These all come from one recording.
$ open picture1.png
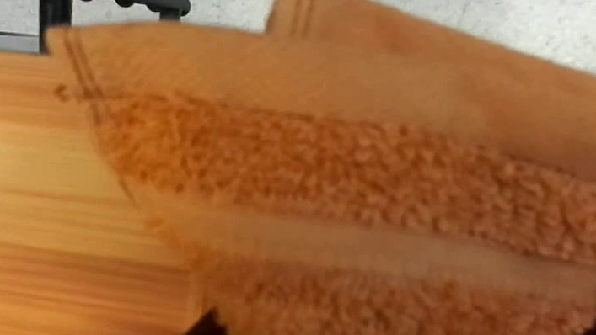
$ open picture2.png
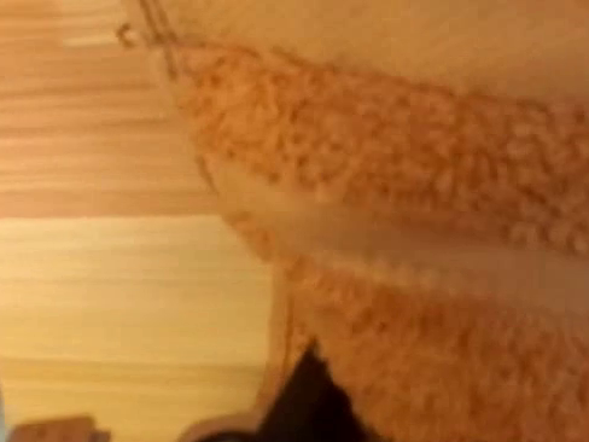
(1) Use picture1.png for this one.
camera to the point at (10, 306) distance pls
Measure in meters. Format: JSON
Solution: {"result_m": 0.155}
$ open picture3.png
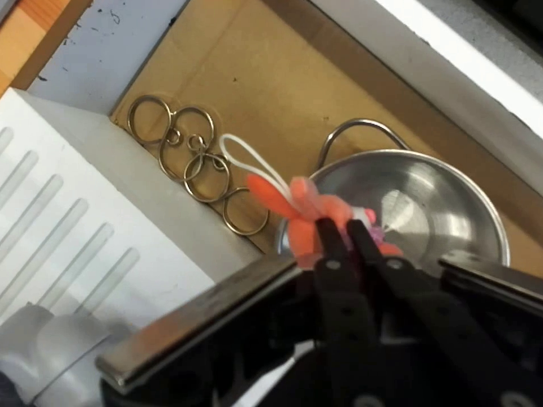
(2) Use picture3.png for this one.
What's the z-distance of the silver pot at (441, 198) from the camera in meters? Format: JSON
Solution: {"result_m": 0.227}
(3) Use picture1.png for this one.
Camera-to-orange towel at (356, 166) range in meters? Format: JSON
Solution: {"result_m": 0.119}
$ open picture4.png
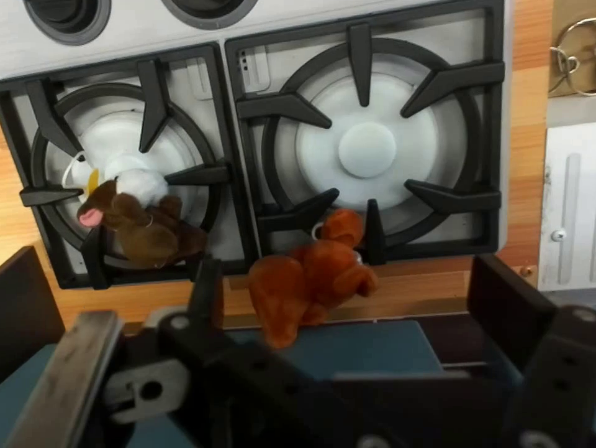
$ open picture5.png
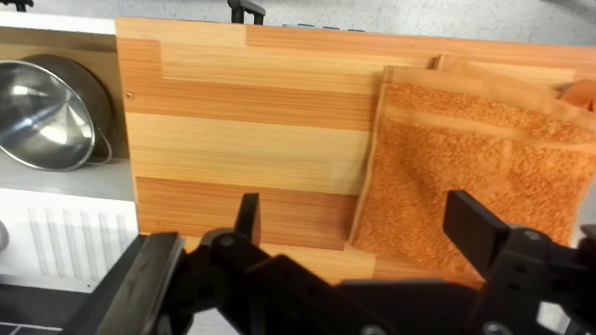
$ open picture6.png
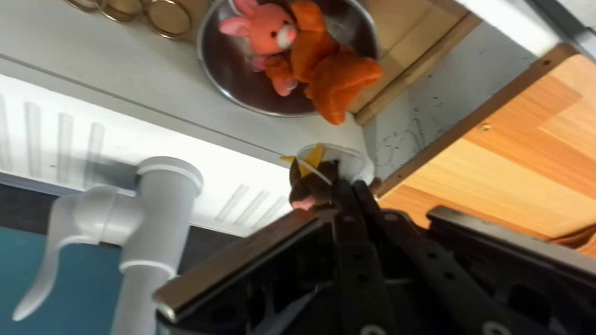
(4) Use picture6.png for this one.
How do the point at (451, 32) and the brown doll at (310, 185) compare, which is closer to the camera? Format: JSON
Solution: {"result": "brown doll at (310, 185)"}
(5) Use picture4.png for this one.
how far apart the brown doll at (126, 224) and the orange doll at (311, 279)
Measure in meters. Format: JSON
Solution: {"result_m": 0.102}
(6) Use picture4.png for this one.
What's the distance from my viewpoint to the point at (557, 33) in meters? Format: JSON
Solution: {"result_m": 0.322}
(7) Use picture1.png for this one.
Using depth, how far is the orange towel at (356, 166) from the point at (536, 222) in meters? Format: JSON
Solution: {"result_m": 0.036}
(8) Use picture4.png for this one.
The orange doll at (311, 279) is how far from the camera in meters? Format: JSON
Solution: {"result_m": 0.245}
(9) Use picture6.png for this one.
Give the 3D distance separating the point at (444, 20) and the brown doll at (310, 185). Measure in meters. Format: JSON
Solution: {"result_m": 0.182}
